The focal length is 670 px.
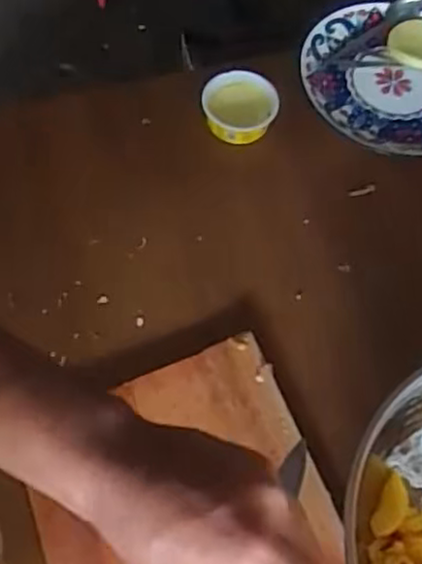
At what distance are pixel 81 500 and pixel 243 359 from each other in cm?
35.9

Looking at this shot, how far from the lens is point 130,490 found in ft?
1.171

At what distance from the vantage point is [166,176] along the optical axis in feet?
2.804

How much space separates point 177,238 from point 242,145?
0.153 metres

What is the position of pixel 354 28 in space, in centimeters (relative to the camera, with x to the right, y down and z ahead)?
(21.0, -36.9, 93.7)

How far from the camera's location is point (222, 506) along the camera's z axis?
345mm

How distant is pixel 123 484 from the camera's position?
0.359 metres

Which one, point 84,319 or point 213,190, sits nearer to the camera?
point 84,319

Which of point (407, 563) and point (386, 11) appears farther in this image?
point (386, 11)

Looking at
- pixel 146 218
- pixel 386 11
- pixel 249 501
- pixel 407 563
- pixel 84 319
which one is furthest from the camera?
pixel 386 11

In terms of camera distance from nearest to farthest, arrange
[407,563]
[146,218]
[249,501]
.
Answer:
1. [249,501]
2. [407,563]
3. [146,218]

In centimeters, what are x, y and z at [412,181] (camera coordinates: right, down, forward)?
(25.3, -12.7, 82.9)

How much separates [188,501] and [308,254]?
1.589 ft

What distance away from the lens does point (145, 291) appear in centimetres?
76.7

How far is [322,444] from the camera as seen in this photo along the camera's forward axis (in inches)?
29.20

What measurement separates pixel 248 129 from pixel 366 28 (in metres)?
0.269

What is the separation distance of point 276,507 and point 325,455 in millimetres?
406

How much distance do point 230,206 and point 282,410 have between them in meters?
0.258

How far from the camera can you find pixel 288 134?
861 millimetres

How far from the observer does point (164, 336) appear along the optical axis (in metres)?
0.743

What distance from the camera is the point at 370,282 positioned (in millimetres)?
790

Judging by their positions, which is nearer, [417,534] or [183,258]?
[417,534]

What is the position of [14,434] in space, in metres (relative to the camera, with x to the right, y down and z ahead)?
(-0.104, 0.079, 0.378)
